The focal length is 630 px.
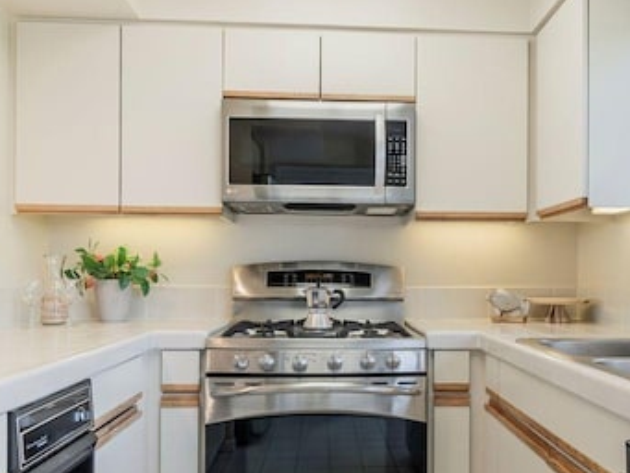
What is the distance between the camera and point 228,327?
7.78ft

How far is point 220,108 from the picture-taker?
2.49 meters

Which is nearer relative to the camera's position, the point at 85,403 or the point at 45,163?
the point at 85,403

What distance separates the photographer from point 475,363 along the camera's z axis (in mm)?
2134

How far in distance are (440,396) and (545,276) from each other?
932mm

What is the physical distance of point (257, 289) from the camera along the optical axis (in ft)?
8.78

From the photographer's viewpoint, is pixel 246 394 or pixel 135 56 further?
pixel 135 56

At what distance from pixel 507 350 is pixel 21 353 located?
1287mm

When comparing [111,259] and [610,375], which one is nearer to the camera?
[610,375]

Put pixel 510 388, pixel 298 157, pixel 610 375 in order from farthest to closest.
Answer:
pixel 298 157, pixel 510 388, pixel 610 375

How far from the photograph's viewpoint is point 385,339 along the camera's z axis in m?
2.11

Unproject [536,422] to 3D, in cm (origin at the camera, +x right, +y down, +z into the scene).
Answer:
(57, 48, 156)

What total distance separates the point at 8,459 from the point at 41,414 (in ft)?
0.43

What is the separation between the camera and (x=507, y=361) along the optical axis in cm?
183

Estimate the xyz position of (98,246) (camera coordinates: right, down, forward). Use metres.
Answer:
(-0.90, 0.05, 2.76)

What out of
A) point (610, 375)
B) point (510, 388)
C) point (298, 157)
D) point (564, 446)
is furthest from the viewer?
point (298, 157)

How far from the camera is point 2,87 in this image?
97.7 inches

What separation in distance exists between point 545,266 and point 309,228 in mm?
1063

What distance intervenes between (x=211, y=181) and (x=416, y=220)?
2.79ft

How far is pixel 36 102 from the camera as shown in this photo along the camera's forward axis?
2499mm

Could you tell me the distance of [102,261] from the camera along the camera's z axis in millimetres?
2603

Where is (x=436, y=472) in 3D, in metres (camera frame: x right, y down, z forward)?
(0.42, 0.81, 2.11)

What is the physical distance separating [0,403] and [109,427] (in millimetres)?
647
